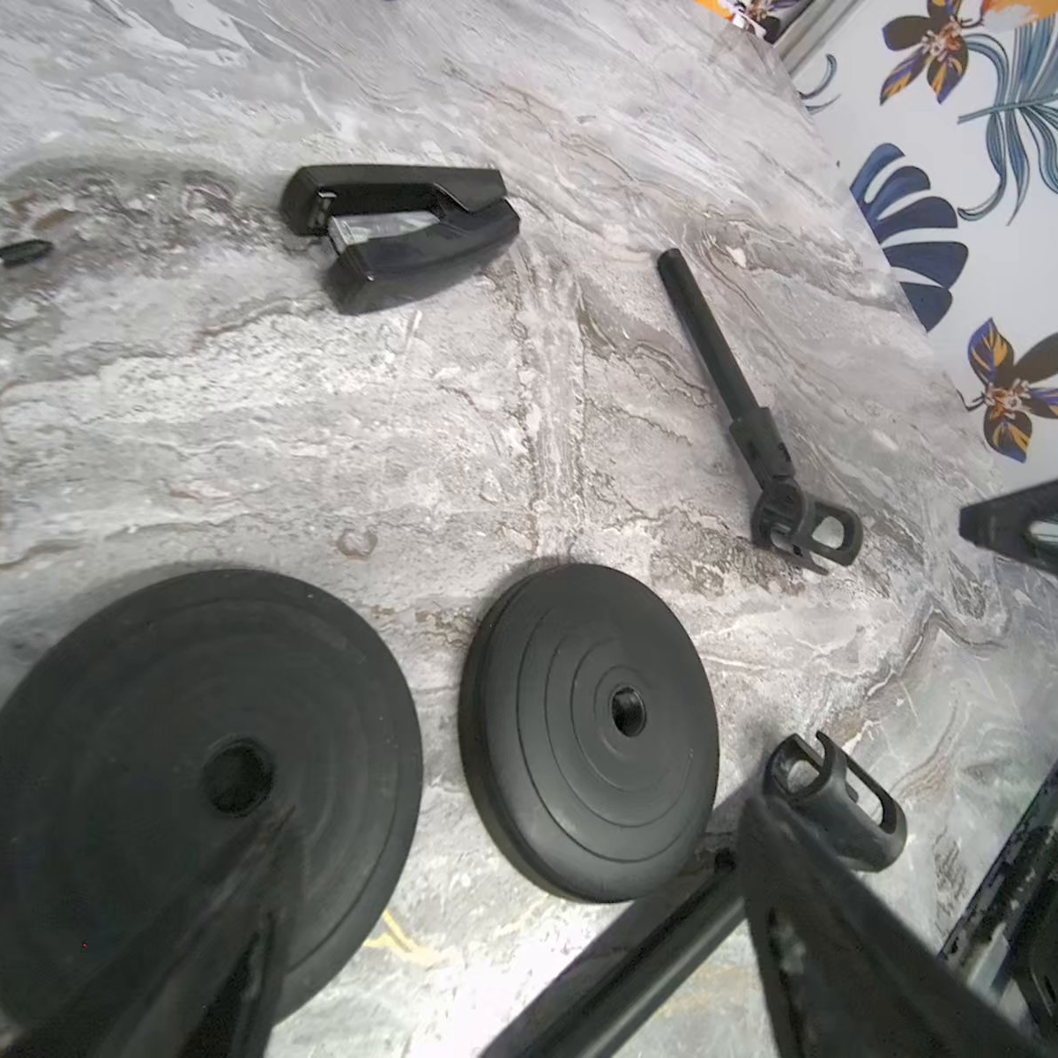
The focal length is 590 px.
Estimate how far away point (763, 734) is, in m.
0.280
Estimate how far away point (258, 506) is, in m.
0.196
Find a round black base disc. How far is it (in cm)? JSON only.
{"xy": [224, 699], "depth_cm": 15.6}
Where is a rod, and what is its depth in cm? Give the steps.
Position in the image: (671, 266)
Edge pixels: (664, 252), (746, 415)
Apparent size = √((746 - 664)² + (415 - 252)²) = 182 px
True size ≈ 10.7 cm
Distance = focal length · true size / apparent size = 590 · 10.7 / 182 = 34.7 cm
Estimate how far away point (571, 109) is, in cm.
39.0
